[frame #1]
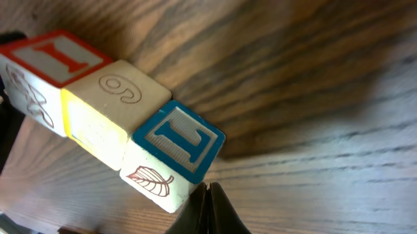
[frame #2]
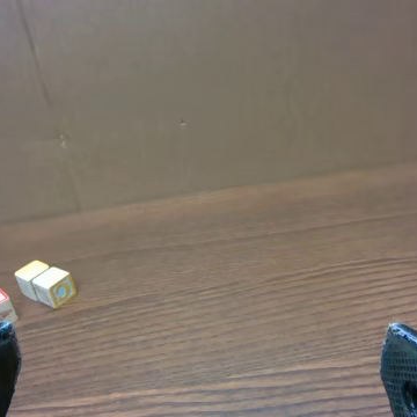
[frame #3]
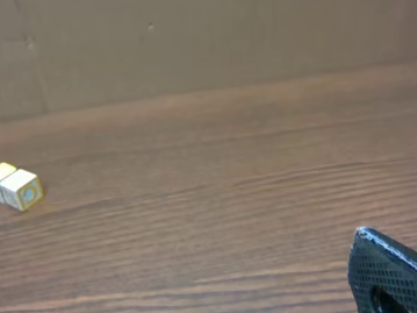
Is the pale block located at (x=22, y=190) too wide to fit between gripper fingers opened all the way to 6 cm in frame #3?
no

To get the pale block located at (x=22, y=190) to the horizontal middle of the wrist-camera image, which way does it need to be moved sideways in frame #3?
right

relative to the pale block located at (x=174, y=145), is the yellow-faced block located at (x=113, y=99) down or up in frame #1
up

